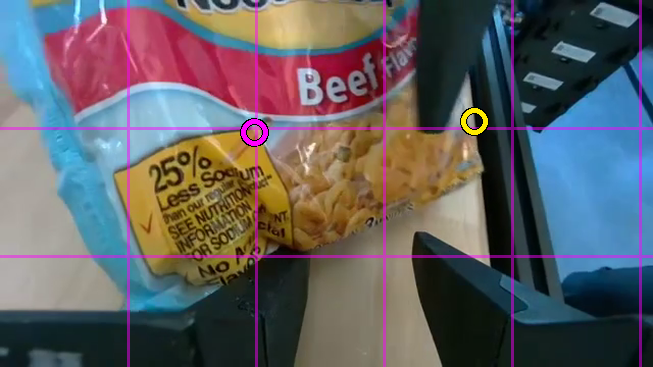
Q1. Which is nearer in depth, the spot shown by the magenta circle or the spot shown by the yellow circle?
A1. The spot shown by the magenta circle

